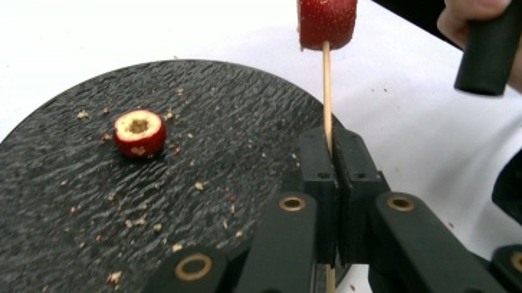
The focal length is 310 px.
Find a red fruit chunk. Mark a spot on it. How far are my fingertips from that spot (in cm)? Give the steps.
Where the fingertips would meet: at (323, 157), depth ≈ 11.4 cm
Red fruit chunk: at (140, 132), depth ≈ 19.1 cm
Forward = object depth − fingertip depth = 19.1 − 11.4 = 7.7 cm
Right of the fingertips ≈ -10.6 cm
Down from the fingertips ≈ -1.0 cm
Total distance = √(forward² + right² + down²) = √(7.7² + (-10.6)² + (-1.0)²) = 13.1 cm
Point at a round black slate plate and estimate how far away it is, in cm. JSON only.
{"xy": [72, 193], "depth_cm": 16.5}
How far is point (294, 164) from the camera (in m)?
0.214
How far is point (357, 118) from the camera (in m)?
0.281
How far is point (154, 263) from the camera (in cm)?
15.1
